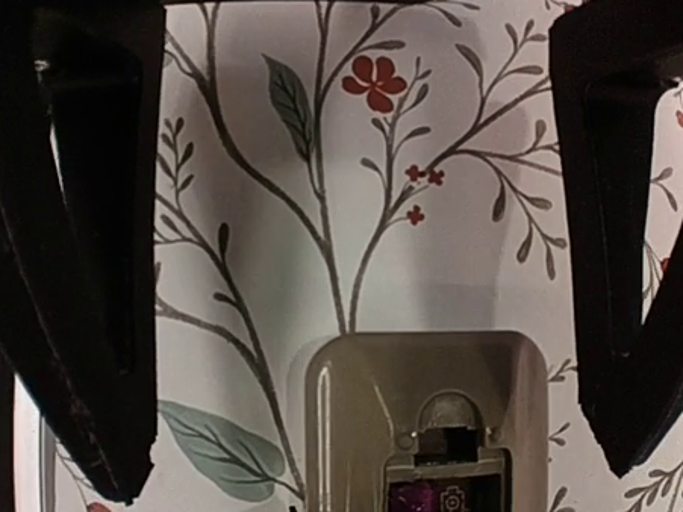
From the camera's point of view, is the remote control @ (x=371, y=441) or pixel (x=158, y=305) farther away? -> Pixel (x=158, y=305), by depth.
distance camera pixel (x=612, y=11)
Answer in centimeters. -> 7 centimeters from the camera.
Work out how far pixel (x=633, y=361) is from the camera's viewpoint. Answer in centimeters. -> That's 6 centimeters.
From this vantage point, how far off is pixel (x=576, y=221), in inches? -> Looks like 3 inches.
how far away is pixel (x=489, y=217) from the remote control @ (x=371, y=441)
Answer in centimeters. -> I get 6 centimeters.
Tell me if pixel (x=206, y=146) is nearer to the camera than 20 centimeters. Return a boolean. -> true
